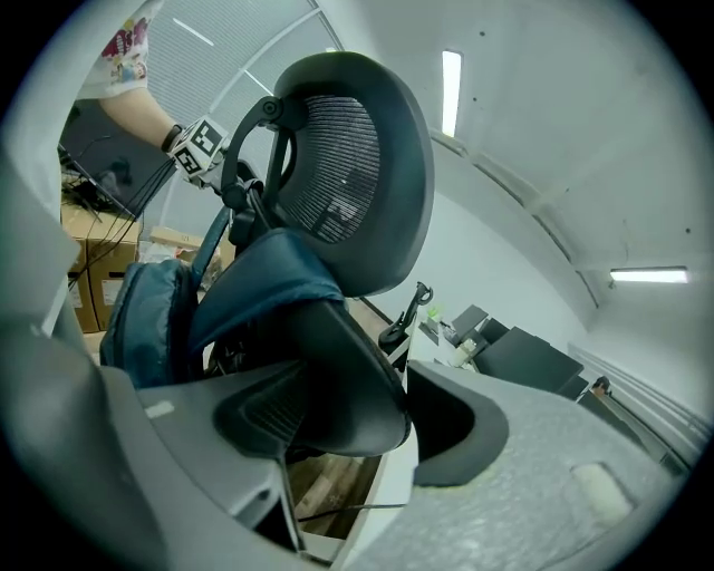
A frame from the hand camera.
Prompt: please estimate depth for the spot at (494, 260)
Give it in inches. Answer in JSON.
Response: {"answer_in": 87.4}

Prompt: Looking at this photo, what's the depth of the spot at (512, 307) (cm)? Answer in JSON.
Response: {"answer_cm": 213.0}

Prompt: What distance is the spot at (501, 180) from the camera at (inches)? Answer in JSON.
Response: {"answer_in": 82.8}

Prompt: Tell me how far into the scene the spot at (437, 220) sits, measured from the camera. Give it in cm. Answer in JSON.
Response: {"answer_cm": 252.0}

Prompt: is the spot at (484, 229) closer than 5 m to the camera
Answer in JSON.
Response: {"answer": true}

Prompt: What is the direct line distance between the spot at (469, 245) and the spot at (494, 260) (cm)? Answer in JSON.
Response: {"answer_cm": 47.8}

